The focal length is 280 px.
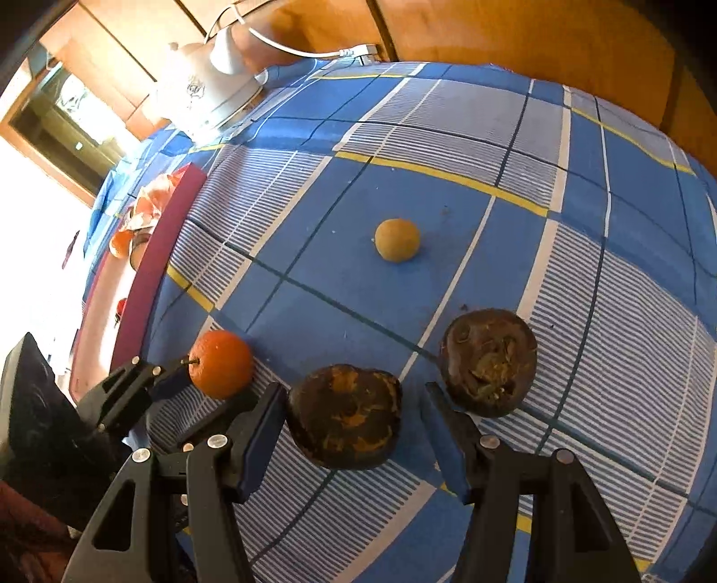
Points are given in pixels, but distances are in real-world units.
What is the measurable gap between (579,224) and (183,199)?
0.344 m

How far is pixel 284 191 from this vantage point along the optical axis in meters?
0.204

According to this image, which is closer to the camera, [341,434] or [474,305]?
[341,434]

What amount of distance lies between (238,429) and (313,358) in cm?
6.6

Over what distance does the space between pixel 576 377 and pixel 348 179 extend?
0.623ft

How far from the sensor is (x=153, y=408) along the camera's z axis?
0.506ft

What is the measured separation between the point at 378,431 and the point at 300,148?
23.8cm

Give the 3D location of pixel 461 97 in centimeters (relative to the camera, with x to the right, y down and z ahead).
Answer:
(10.1, -20.0, 18.2)

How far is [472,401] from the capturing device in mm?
98

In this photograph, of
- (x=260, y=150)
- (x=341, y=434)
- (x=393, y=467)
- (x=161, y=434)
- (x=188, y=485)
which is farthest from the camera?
(x=260, y=150)

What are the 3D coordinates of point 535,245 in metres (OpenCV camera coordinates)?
(0.101, -0.037, 0.125)

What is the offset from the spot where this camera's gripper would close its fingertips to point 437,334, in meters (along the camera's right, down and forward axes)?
(0.040, -0.026, 0.000)

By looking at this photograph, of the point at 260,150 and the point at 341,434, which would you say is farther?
the point at 260,150

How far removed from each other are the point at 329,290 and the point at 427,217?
7.3 centimetres

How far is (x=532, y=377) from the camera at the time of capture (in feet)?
0.302

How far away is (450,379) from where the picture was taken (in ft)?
0.343

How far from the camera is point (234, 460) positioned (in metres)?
0.067

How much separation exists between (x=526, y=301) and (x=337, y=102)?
0.890 ft

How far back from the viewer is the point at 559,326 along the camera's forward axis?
108mm

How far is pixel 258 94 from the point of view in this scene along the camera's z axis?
316mm

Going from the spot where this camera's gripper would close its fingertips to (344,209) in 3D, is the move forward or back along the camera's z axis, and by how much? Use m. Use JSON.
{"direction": "forward", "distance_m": 0.046}

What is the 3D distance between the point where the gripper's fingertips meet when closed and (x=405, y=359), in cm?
2.8

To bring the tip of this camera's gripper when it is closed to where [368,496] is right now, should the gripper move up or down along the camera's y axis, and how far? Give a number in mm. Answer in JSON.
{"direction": "down", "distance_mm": 51}

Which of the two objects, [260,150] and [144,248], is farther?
[260,150]

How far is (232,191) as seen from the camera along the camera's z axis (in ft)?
0.742

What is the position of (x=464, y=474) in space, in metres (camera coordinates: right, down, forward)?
(0.032, 0.046, 0.064)

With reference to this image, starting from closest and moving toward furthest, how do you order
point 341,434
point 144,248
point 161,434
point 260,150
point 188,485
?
1. point 188,485
2. point 341,434
3. point 161,434
4. point 144,248
5. point 260,150
